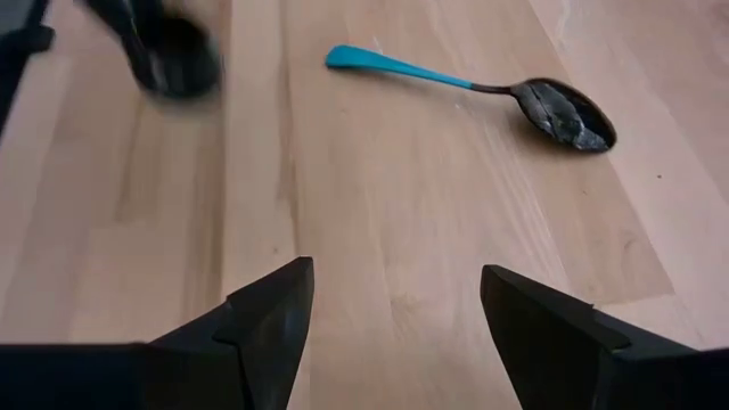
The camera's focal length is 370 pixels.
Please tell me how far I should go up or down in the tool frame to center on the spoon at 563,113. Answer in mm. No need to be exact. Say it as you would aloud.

Thirty-one millimetres up.

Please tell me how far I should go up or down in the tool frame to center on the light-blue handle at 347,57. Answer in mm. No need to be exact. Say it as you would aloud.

Sixty-three millimetres up.

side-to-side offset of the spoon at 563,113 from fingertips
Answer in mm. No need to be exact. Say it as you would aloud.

One hundred four millimetres right.

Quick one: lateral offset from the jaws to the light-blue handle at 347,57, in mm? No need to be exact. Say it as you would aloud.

Twenty-five millimetres left.

